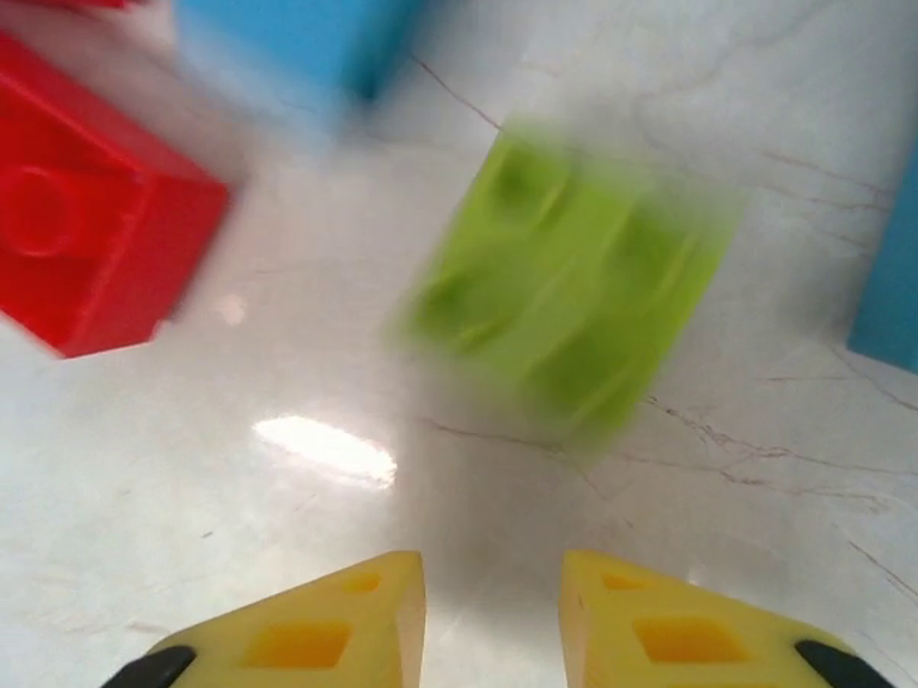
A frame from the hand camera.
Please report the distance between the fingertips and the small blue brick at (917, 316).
Around 69 millimeters, I'd say.

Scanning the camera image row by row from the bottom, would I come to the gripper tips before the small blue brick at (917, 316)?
Yes.

